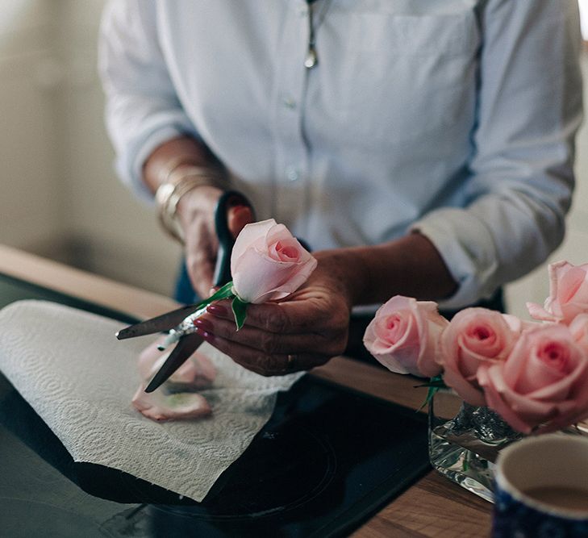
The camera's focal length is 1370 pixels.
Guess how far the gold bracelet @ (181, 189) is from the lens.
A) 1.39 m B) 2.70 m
A
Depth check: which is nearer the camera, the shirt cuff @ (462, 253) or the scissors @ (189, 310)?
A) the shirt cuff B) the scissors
B
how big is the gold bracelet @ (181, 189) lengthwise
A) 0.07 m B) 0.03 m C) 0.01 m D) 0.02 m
A
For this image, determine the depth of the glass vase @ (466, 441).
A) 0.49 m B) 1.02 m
B
